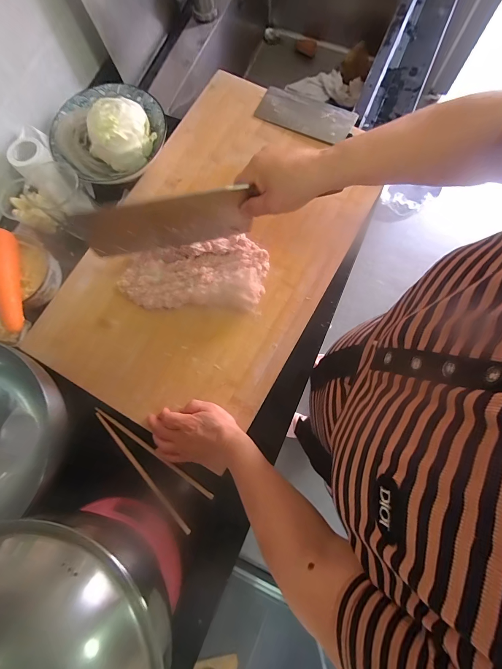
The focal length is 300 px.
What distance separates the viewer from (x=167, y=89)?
0.626 meters

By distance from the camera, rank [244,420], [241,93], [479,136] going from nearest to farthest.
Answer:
[479,136]
[244,420]
[241,93]

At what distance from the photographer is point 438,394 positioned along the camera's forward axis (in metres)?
0.203

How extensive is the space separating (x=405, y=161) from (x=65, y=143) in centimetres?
52.0

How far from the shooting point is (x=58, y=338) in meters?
0.486

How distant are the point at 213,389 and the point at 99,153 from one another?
43.5cm

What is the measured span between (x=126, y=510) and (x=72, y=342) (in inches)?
10.59

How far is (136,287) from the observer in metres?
0.474

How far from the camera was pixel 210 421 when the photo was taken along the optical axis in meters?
0.428

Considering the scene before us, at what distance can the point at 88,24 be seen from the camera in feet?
1.675

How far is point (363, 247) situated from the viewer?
125.7cm

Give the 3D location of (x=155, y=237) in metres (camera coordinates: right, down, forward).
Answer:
(-0.122, -0.123, 0.385)

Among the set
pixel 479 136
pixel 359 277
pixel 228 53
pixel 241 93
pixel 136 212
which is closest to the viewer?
pixel 479 136

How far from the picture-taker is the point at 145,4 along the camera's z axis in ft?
1.874

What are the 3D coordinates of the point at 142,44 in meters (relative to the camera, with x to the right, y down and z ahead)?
(-0.209, -0.561, 0.584)

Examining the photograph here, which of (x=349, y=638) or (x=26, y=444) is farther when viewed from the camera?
(x=26, y=444)

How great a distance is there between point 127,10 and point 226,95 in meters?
0.215

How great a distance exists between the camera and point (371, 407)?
259 mm

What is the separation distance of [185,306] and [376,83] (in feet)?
1.908

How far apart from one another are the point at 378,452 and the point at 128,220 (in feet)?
1.121

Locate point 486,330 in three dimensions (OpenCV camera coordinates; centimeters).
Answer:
(15.2, -0.3, 19.5)

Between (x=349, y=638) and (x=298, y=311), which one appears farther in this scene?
(x=298, y=311)

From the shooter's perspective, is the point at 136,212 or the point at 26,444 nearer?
the point at 136,212
